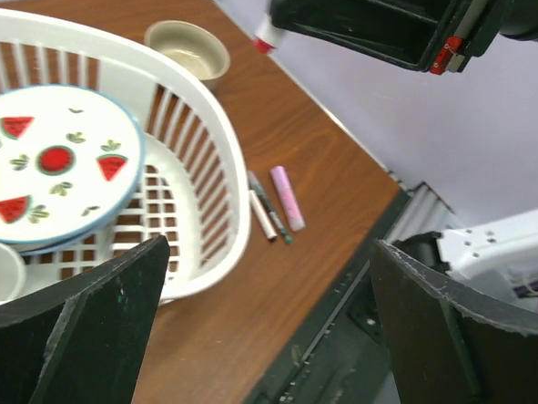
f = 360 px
am I lined up on the red cap at (261,46) to within 29 mm
(Y/N)

N

How far past the fingertips, in the pointing direction, is the white basket at (191,199)?

253 mm

Estimate the straight-line distance from the gripper tips to the white pen at (268,228).

421 mm

